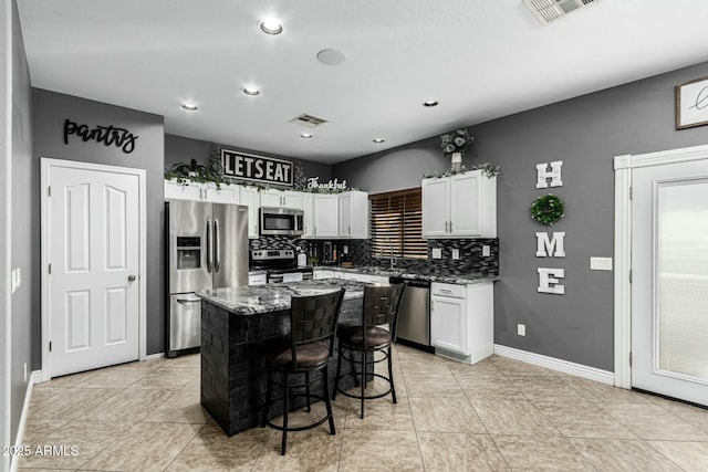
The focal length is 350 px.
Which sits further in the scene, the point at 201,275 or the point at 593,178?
the point at 201,275

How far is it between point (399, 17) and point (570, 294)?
2961mm

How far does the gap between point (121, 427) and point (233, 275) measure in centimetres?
210

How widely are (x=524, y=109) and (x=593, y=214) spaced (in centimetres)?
134

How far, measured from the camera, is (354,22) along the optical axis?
2.32 metres

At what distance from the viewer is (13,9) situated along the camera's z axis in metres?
2.06

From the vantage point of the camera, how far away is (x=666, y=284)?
296 cm

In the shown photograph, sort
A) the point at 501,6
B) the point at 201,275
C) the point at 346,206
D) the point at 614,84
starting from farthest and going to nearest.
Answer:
the point at 346,206 > the point at 201,275 > the point at 614,84 > the point at 501,6

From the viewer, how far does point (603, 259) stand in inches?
129

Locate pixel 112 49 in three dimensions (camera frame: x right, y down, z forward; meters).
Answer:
(-1.79, -1.38, 2.61)

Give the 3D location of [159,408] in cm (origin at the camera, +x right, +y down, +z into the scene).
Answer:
(-152, 135, 276)

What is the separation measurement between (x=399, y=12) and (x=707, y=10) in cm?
190

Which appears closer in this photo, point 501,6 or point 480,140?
point 501,6

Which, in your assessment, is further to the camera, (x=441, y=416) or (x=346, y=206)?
(x=346, y=206)

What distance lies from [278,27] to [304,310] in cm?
186

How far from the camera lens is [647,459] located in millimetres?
2139

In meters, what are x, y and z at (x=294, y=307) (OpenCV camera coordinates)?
(-0.35, 0.43, 2.11)

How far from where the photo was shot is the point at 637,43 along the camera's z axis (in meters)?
2.54

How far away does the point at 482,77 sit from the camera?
3080 millimetres

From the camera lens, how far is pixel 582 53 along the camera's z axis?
8.79ft

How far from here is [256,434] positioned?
239cm

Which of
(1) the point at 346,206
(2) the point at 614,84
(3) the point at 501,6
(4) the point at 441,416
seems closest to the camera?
(3) the point at 501,6

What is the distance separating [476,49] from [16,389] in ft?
12.4
